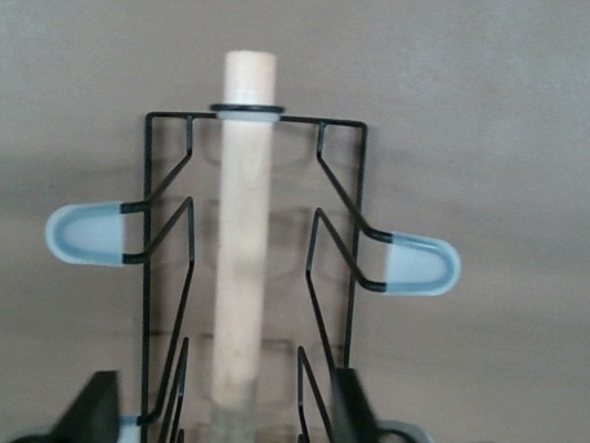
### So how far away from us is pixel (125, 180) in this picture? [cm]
30.1 cm.

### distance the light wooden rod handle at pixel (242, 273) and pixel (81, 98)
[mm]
203 mm.

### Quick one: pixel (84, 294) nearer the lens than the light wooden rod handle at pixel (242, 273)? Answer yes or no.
No.

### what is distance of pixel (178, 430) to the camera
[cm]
33.3 cm.

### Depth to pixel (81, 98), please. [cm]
29.0 cm.

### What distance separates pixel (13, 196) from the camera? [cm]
29.9 cm.

